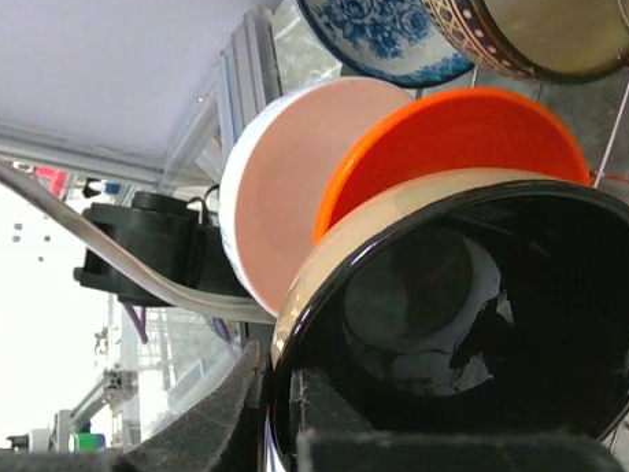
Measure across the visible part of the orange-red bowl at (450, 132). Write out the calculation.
Physical span: about 8.7 cm
Opposite edges: (332, 177), (565, 127)
Span in the image = sqrt((565 - 332)^2 + (177 - 127)^2) = 238 px
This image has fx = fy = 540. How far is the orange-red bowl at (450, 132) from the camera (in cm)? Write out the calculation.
Depth = focal length * physical span / span in the image = 540 * 8.7 / 238 = 19.7 cm
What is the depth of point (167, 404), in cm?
69.4
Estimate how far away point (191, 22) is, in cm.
59.2
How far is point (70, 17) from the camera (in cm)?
56.3
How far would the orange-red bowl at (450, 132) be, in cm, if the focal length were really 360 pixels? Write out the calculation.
Depth = focal length * physical span / span in the image = 360 * 8.7 / 238 = 13.2 cm
